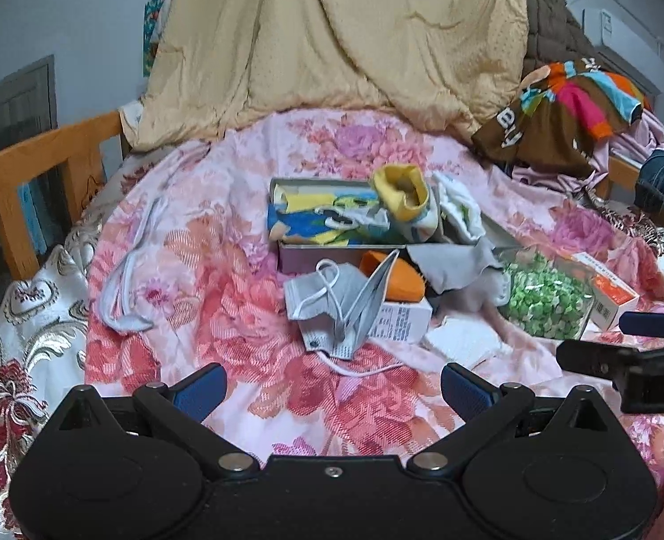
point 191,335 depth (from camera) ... 221 millimeters
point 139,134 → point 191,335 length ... 602 millimeters
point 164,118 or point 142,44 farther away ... Point 142,44
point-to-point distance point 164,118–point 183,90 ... 228 millimeters
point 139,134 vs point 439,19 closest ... Point 139,134
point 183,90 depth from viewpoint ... 820 millimeters
